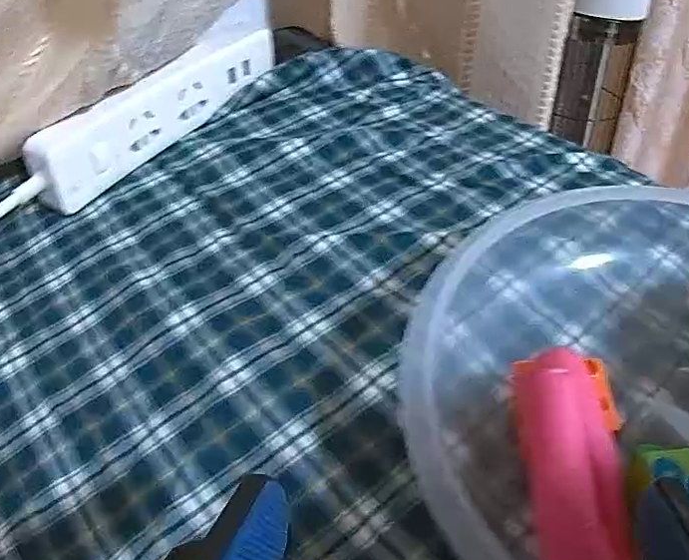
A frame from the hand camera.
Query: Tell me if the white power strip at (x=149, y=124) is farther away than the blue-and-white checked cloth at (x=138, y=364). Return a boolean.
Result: True
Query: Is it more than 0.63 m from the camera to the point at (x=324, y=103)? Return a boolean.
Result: False
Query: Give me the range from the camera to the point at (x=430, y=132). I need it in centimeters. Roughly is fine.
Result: 37 cm.
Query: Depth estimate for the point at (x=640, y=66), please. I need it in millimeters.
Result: 744 mm.
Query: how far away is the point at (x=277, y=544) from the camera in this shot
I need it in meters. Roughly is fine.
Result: 0.11 m.
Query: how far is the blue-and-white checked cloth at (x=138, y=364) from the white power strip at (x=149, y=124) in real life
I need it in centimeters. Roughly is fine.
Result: 17 cm.
